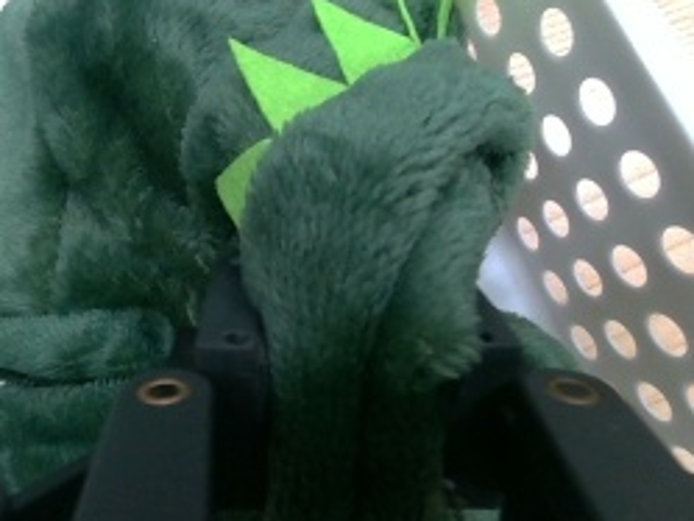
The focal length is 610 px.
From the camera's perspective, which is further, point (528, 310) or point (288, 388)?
point (528, 310)

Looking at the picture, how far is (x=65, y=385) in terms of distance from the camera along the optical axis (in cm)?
9.9

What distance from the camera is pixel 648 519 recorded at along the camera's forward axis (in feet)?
0.183

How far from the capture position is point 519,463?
74 mm

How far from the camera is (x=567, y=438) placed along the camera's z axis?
2.63 inches

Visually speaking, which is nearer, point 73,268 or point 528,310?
point 73,268

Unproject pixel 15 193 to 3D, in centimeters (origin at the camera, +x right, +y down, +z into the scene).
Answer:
(-6.4, -1.3, 11.0)

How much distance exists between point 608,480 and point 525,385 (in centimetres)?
1.8

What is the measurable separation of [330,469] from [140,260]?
47 mm

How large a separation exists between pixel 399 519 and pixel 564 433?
0.026m

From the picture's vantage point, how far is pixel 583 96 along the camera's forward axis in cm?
11.0

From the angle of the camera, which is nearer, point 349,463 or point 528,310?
point 349,463

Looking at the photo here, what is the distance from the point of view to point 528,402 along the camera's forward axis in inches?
2.92

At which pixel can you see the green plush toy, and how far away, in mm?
(338, 260), 75 mm

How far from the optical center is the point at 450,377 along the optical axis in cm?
7.7

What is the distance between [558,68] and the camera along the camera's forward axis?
11.3 cm

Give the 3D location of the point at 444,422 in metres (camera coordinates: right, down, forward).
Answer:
(0.012, 0.021, 0.080)

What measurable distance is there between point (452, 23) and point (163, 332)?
8.6cm
